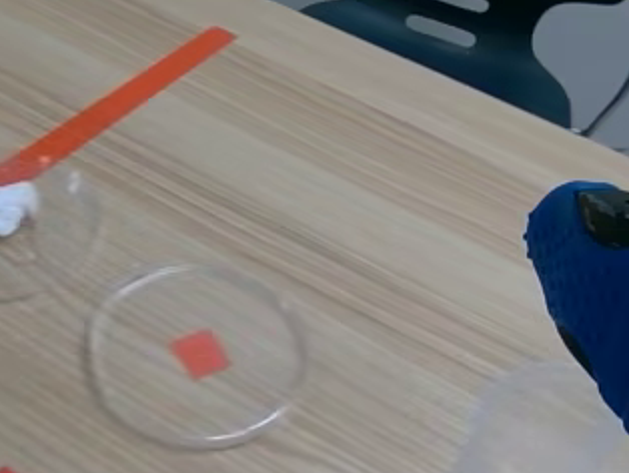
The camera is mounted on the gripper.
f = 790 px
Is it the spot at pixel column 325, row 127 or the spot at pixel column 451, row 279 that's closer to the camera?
the spot at pixel column 451, row 279
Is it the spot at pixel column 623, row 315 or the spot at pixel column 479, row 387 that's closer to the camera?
the spot at pixel column 623, row 315
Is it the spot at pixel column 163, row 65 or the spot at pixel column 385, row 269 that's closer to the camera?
the spot at pixel column 385, row 269
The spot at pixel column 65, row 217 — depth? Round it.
around 0.37m
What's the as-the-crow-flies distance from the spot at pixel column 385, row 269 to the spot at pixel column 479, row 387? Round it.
around 0.08m
